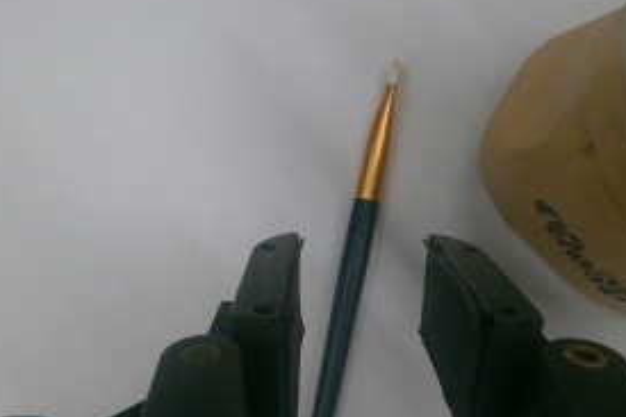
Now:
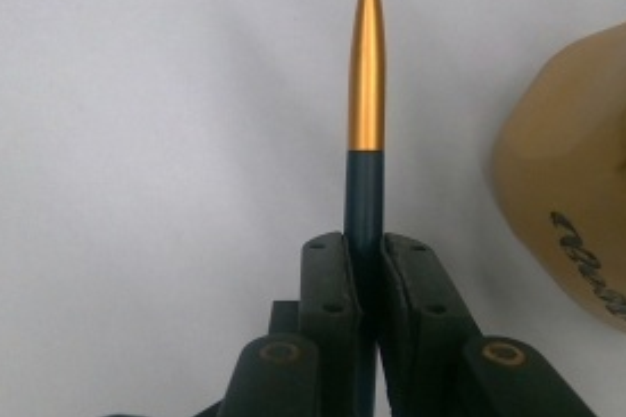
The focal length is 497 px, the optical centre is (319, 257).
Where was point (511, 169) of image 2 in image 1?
[495, 163]
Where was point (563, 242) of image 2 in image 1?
[549, 228]
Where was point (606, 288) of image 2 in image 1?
[594, 269]
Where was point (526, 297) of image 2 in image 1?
[527, 286]
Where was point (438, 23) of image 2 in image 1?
[421, 33]
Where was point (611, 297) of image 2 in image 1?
[600, 277]
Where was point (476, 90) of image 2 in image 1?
[463, 92]
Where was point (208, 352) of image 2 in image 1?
hidden
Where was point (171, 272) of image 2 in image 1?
[188, 284]
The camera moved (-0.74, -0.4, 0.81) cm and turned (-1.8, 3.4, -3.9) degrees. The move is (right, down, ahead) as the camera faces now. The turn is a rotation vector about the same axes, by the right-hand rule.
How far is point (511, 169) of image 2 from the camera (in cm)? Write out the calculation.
Match in image 1: (495, 163)
Lens distortion: small
Without the rotation = (495, 163) rotated by (1.8, -3.4, 3.9) degrees = (470, 160)
Shift in x = 470 − 511 = -41 px
Pixels from centre = 470 − 319 = 151 px
Depth = (focal length × move right − pixels from centre × move ahead) ÷ shift = (497 × (-0.74) − 151 × 0.81) ÷ (-41) = (-367.78 − 122.31) ÷ (-41) = -490.09 ÷ (-41) = 12.0 cm
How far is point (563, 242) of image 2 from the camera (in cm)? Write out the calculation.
Match in image 1: (549, 228)
Lens distortion: small
Without the rotation = (549, 228) rotated by (1.8, -3.4, 3.9) degrees = (516, 228)
Shift in x = 516 − 563 = -47 px
Pixels from centre = 516 − 319 = 197 px
Depth = (focal length × move right − pixels from centre × move ahead) ÷ shift = (497 × (-0.74) − 197 × 0.81) ÷ (-47) = (-367.78 − 159.57) ÷ (-47) = -527.35 ÷ (-47) = 11.2 cm
